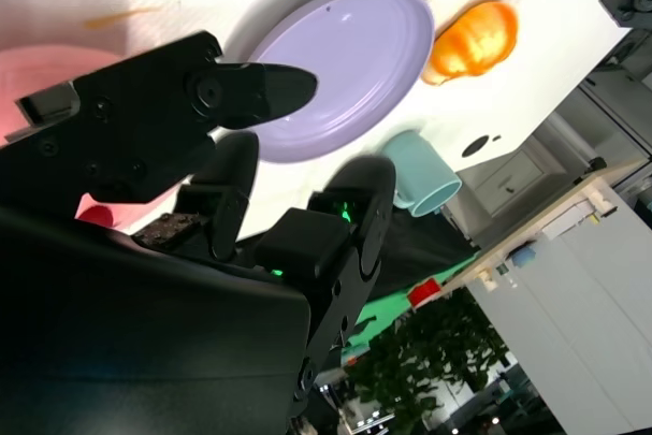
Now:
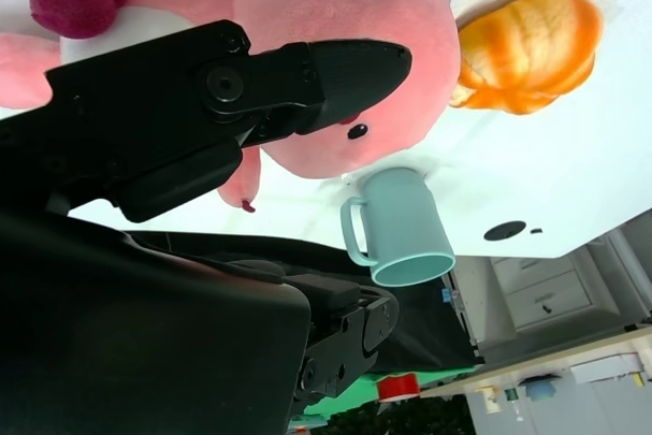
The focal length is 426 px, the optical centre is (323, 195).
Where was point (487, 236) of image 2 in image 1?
[464, 154]
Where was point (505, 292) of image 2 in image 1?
[472, 188]
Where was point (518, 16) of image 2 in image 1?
[469, 28]
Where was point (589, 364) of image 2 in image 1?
[554, 221]
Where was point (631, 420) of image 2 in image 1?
[597, 252]
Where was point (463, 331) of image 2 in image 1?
[457, 231]
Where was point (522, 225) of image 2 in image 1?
[486, 137]
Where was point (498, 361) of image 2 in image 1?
[486, 246]
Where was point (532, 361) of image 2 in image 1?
[511, 236]
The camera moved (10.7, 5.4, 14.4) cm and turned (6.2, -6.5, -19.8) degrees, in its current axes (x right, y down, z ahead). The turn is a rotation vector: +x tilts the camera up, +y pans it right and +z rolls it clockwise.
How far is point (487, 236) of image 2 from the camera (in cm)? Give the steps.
In image 1: (464, 154)
Lens distortion: small
Corrected for the turn = (464, 154) rotated by (-6.2, 6.5, 19.8) degrees = (517, 260)
Parallax in x = 517 - 487 = 30 px
Pixels from centre = 517 - 323 = 194 px
Depth = (focal length · move right - pixels from centre · move ahead) / parallax = (426 · 10.7 - 194 · 14.4) / 30 = (4558.2 - 2793.6) / 30 = 1764.6 / 30 = 58.8 cm
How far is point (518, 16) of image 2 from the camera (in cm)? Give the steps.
In image 1: (469, 28)
Lens distortion: small
Corrected for the turn = (469, 28) rotated by (-6.2, 6.5, 19.8) degrees = (562, 139)
Parallax in y = 139 - 16 = 123 px
Pixels from centre = 139 - 195 = -56 px
Depth = (focal length · move down - pixels from centre · move ahead) / parallax = (426 · 5.4 - (-56) · 14.4) / 123 = (2300.4 - (-806.4)) / 123 = 3106.8 / 123 = 25.3 cm
